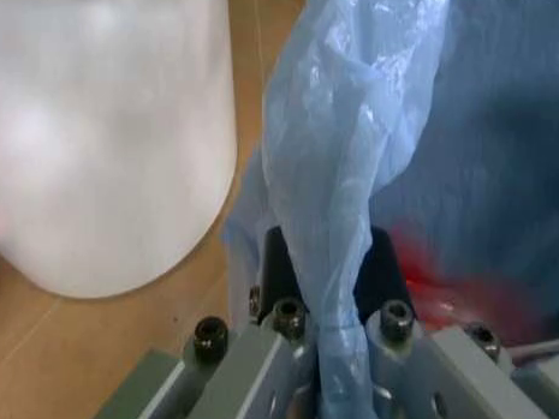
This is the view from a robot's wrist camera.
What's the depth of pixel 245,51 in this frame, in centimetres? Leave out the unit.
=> 65.4
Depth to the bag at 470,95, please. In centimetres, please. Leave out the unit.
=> 19.1
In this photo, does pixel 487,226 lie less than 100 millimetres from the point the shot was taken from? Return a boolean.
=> False
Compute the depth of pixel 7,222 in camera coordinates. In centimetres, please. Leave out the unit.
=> 36.0
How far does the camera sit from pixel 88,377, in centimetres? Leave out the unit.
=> 43.6
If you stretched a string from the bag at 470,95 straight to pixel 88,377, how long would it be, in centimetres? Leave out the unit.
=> 43.6
